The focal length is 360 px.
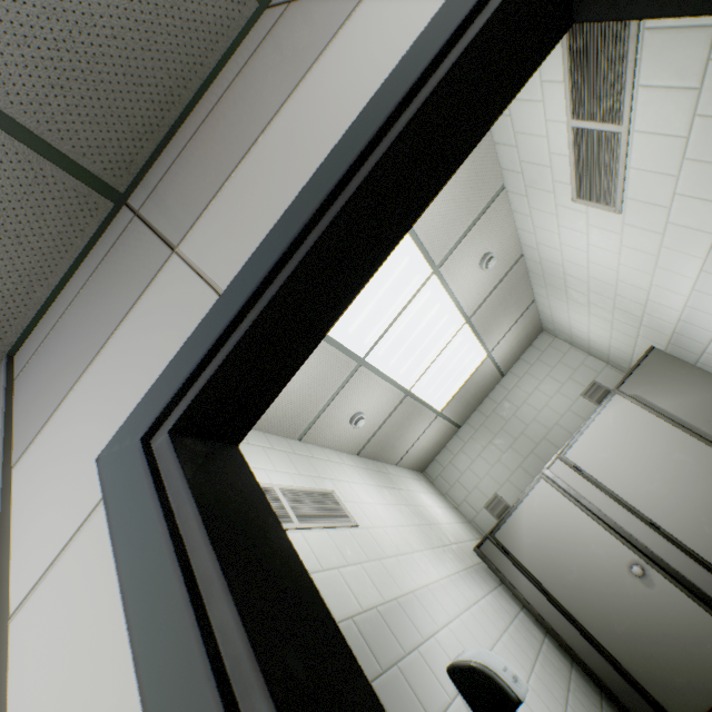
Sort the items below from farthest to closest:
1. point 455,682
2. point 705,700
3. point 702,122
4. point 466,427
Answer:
point 466,427
point 705,700
point 455,682
point 702,122

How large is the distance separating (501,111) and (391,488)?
139 inches

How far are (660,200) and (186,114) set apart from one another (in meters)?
2.57

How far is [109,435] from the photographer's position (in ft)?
2.98

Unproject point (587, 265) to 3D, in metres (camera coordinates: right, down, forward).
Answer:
(2.04, -0.80, 3.13)

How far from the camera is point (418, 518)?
358cm

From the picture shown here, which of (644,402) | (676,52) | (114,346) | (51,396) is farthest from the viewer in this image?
(644,402)

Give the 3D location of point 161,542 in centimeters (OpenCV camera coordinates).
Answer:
(-35, 33, 63)

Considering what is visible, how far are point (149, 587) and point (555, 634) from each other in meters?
3.91

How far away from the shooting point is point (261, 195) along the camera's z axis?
938mm

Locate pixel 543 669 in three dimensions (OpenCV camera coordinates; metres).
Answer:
(1.40, 2.33, 2.65)

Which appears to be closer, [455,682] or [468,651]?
[455,682]

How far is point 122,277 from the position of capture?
49.1 inches

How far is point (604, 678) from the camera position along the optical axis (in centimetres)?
291

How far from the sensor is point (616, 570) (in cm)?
303

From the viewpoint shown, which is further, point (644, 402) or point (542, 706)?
point (644, 402)

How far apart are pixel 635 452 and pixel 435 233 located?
107 inches

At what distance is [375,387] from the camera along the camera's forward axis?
343 centimetres

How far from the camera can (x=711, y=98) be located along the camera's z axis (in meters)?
1.51

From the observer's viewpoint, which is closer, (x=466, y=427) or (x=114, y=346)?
(x=114, y=346)

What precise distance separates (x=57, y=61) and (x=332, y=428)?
2.85 m

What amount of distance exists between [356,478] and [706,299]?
3030 mm

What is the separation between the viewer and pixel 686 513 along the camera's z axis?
2.98 metres
